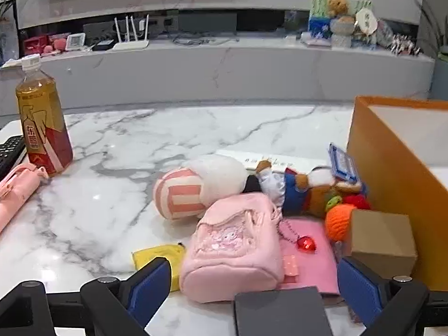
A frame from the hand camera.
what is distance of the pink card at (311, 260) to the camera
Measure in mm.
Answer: 331 mm
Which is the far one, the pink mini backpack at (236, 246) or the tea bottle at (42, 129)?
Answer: The tea bottle
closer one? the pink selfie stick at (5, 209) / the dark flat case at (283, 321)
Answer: The dark flat case
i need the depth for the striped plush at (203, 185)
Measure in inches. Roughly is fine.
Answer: 15 in
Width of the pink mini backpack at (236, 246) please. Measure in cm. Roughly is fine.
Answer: 9 cm
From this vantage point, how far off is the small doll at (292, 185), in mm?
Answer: 390 mm
